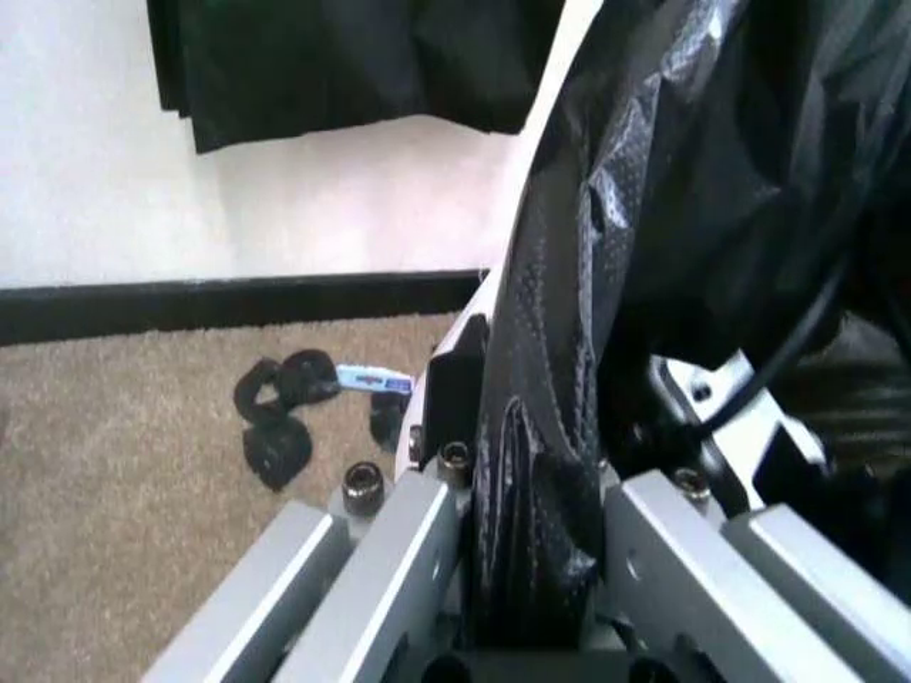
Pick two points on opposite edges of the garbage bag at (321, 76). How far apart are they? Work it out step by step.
Real span ≈ 31.5 cm
Edges: (158, 76), (540, 76)
Span in the image = 540 − 158 = 382 px
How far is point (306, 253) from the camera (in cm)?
52.2
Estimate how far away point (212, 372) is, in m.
0.50
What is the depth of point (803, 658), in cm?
5.5
